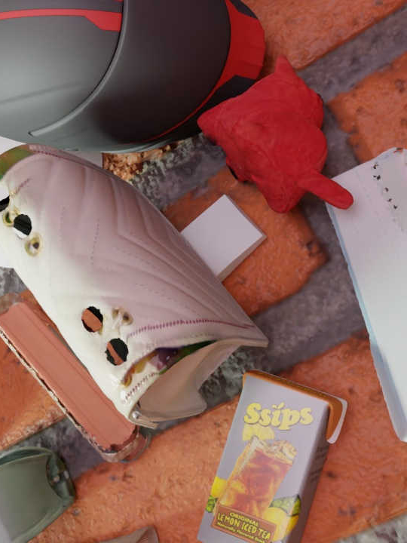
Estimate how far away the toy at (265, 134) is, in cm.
49.8
